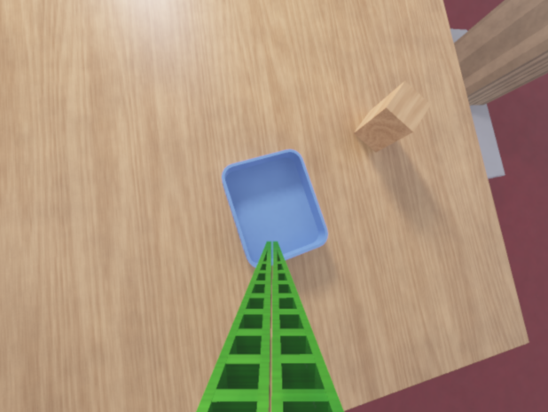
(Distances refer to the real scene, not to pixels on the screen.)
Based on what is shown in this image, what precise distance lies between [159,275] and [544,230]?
2223mm

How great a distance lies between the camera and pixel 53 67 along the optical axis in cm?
21.0

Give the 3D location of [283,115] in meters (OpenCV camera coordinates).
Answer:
(0.011, -0.107, 0.255)

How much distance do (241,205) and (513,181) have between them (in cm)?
199.0

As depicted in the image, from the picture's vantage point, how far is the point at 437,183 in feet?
0.954

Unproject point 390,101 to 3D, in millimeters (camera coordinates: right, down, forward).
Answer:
(118, -106, 219)

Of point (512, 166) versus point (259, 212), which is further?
point (512, 166)

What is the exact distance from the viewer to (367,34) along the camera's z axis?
29.7 cm

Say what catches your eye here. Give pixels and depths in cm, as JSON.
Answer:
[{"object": "block", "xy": [393, 117], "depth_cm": 22.1}, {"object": "tray", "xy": [274, 204], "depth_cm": 23.7}]

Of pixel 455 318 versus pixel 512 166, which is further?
pixel 512 166

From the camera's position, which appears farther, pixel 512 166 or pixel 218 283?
pixel 512 166

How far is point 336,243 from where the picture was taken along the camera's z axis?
25.0 centimetres

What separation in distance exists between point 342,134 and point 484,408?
1800 mm

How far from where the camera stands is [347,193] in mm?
261

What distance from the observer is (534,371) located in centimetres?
126.0

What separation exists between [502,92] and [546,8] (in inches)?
13.83

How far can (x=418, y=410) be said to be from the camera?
108.3 cm

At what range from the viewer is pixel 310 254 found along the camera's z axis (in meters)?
0.242
